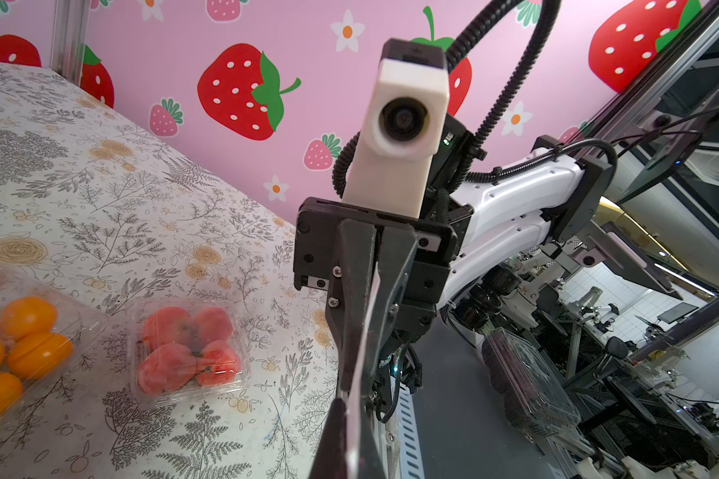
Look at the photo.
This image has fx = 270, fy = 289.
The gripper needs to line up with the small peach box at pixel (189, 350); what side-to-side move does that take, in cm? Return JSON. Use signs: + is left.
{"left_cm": 14.6}

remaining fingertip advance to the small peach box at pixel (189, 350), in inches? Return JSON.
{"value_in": 4.8}

